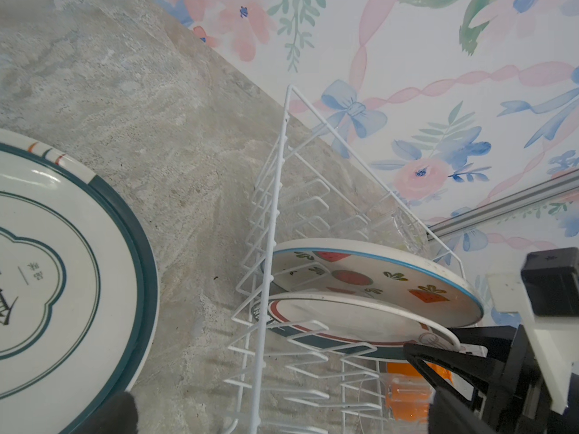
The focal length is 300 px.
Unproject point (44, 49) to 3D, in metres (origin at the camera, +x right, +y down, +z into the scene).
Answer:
(-0.211, -0.134, 0.262)

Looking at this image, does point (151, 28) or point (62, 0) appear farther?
point (151, 28)

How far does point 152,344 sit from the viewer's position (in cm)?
23.5

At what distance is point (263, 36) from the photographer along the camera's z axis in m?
0.448

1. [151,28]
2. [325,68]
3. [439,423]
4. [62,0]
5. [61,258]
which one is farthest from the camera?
[325,68]

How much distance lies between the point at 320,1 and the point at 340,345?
411 millimetres

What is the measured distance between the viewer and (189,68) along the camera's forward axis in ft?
1.267

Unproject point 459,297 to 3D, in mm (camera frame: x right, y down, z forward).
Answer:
(129, 58, 227)

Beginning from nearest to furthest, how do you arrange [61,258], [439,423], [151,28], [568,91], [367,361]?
[439,423]
[61,258]
[151,28]
[367,361]
[568,91]

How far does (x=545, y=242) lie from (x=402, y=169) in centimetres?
38.7

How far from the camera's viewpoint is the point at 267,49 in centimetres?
46.2

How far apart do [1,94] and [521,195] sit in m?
0.966

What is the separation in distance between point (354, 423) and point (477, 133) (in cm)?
55.5

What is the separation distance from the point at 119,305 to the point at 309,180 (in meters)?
0.346

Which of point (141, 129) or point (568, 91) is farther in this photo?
point (568, 91)

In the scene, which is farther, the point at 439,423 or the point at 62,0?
the point at 62,0

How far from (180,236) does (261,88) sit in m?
0.295

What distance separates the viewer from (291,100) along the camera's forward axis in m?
0.531

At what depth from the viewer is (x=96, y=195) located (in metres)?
0.224

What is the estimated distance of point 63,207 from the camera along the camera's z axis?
212 mm

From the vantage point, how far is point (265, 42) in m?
0.454

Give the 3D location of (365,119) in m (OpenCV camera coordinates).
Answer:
(0.143, -0.169, 0.578)

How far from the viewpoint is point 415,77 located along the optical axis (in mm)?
513
